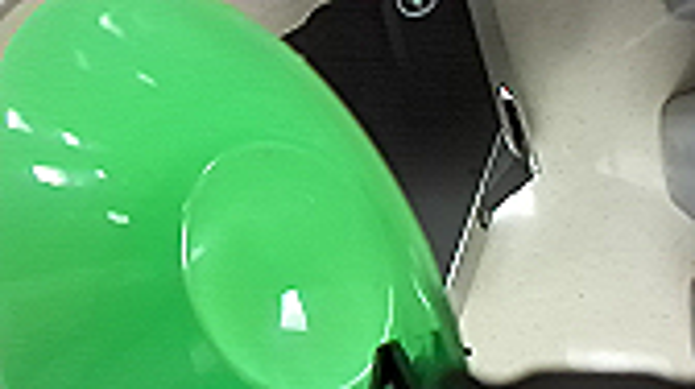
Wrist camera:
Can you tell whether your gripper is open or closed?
No, too little of the gripper is in view to tell whether it is open or closed.

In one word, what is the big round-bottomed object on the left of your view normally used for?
Holding

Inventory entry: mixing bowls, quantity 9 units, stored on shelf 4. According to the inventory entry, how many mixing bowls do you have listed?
9 units

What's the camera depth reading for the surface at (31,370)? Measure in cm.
The surface at (31,370) sits about 16.1 centimetres away.

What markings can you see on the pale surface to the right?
Small dark speckles

